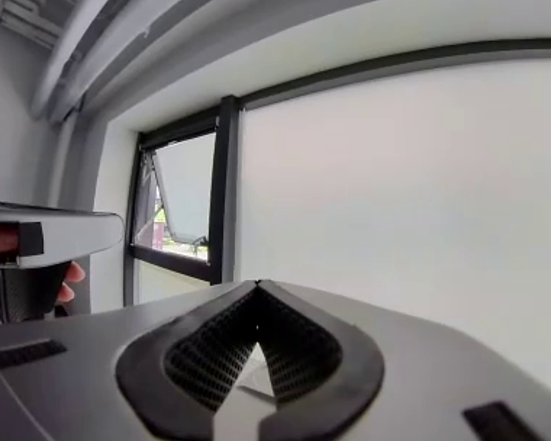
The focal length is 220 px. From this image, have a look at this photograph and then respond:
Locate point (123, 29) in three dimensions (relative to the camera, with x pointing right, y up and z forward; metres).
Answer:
(-0.679, 0.823, 0.605)

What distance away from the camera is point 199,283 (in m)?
1.138

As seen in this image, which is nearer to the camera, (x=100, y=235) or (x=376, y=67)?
(x=100, y=235)

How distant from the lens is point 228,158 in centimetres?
97.9

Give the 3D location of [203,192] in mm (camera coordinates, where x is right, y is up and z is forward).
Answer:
(-468, 176, 1369)

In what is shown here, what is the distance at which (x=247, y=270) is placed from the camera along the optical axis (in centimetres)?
102.2

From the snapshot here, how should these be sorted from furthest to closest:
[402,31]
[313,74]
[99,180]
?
[99,180] → [313,74] → [402,31]

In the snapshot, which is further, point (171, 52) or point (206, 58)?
point (171, 52)

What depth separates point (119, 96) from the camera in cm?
114.8

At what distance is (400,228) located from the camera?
0.725 metres

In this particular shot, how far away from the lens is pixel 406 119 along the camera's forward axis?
0.698 metres

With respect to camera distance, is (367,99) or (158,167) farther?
(158,167)

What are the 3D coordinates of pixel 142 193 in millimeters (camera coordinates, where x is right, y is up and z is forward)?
(-987, 171, 1455)

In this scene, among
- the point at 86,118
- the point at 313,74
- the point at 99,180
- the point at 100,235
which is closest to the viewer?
the point at 100,235

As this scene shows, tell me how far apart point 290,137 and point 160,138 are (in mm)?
955

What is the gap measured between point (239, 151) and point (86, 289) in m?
1.418

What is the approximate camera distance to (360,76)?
29.11 inches

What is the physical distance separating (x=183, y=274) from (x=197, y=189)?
0.574m

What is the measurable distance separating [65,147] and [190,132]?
4.271 ft

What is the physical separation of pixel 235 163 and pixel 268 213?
0.299 m

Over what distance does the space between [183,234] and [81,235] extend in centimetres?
151.9

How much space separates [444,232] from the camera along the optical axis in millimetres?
655

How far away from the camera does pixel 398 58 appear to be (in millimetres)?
642
